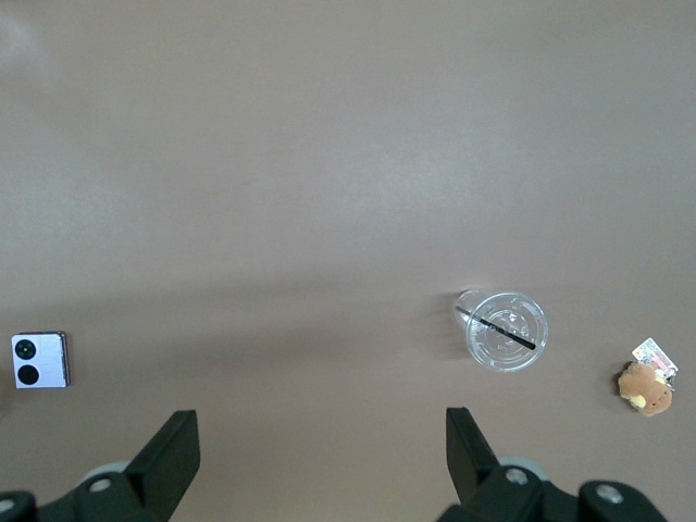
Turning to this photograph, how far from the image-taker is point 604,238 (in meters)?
0.627

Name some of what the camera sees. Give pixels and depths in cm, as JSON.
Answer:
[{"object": "phone", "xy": [41, 360], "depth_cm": 63.1}]

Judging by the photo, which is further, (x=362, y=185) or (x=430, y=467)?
(x=430, y=467)

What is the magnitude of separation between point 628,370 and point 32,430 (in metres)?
0.933

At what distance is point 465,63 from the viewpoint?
0.605m

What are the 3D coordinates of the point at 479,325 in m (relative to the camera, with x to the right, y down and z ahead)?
(0.160, 0.078, 0.523)

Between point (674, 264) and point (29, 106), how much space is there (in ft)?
3.253

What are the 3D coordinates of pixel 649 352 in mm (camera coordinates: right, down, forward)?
(462, 139, 644)

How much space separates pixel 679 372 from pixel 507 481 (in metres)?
0.729

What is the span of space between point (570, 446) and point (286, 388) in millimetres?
457

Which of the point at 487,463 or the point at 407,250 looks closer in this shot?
the point at 487,463

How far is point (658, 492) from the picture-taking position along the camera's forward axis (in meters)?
0.666

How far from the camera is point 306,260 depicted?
2.081 feet

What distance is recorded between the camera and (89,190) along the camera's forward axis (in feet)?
2.055

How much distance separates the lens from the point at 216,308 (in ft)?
2.105

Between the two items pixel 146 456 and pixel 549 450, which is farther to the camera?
pixel 549 450

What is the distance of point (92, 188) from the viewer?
62.6cm

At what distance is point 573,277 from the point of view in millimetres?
634
